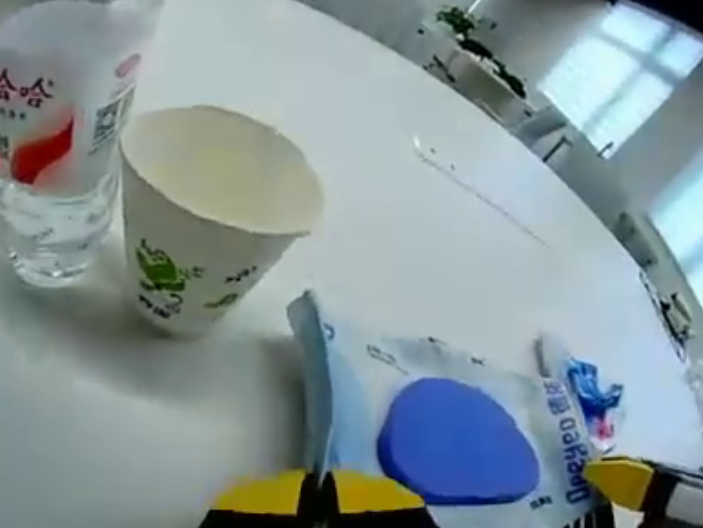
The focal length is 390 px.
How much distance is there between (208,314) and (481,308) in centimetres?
23.4

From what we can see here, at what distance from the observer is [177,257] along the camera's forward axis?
0.371 feet

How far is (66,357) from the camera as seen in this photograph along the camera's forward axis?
0.393 ft

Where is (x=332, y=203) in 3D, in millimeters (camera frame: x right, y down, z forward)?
(-14, -45, 283)

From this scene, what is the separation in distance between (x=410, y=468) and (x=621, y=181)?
336.0 cm

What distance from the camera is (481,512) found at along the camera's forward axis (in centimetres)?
15.2

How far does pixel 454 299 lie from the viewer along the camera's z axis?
11.55 inches

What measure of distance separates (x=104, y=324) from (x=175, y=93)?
0.718ft

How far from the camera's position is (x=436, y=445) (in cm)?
15.9

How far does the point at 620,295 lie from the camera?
0.710 m

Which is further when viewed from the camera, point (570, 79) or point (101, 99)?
point (570, 79)

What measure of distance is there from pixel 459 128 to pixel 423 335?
539 millimetres

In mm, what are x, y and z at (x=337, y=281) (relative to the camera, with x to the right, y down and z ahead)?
(-8, 10, 234)

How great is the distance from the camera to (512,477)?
6.62 inches

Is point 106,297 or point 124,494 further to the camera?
point 106,297

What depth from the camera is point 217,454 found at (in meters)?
0.133

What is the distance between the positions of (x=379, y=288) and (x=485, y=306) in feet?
0.381

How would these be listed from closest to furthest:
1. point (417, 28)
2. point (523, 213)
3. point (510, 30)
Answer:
point (523, 213) < point (417, 28) < point (510, 30)

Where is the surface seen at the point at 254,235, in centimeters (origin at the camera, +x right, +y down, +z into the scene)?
(-2.8, -0.8, 10.8)

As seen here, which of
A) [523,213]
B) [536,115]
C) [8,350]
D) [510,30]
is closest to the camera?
[8,350]

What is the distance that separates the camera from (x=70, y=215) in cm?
10.7

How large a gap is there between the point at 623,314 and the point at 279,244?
2.575 ft

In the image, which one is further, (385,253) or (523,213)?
(523,213)
